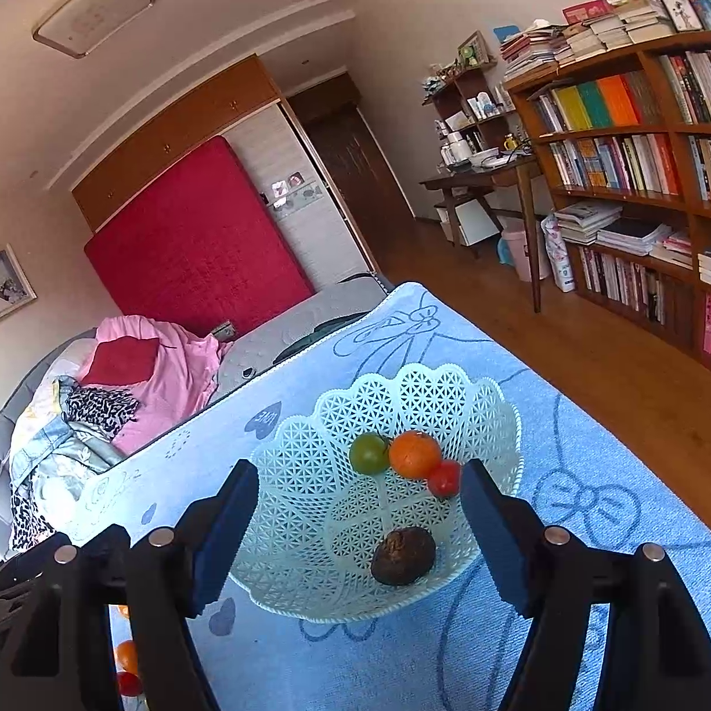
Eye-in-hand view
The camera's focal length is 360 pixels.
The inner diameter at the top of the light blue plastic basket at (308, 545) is 0.206 metres.
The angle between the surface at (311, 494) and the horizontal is 37°.
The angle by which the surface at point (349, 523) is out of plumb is 88°.
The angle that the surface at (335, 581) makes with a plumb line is 54°.
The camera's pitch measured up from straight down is 66°.
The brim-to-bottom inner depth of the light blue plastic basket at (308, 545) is 0.050 metres.
